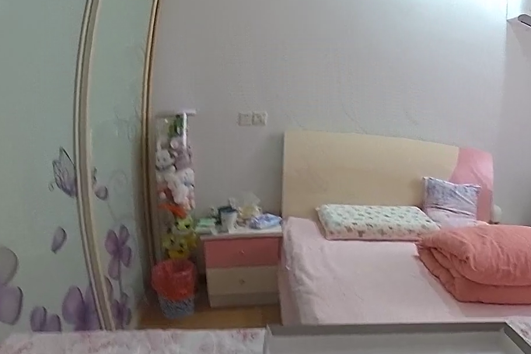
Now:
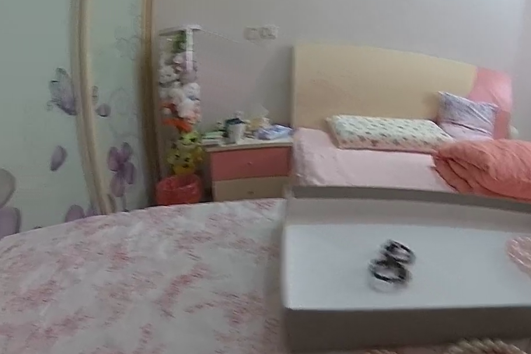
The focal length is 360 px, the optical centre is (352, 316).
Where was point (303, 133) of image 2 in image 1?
[292, 222]
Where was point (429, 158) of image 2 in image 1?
[413, 247]
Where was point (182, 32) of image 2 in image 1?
[178, 116]
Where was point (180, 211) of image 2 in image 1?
[174, 337]
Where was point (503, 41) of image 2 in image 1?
[484, 119]
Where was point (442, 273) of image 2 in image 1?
out of view
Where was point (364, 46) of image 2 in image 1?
[351, 133]
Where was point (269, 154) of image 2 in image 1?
[260, 244]
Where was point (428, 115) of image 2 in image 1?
[413, 201]
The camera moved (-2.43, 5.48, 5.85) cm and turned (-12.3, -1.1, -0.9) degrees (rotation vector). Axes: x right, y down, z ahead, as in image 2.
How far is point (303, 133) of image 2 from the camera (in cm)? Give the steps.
Same point in image 1: (292, 222)
Lens distortion: too large to triangulate
Estimated depth ≈ 185.2 cm
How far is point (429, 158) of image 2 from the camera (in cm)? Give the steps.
Same point in image 1: (413, 247)
Lens distortion: too large to triangulate
Estimated depth ≈ 166.2 cm
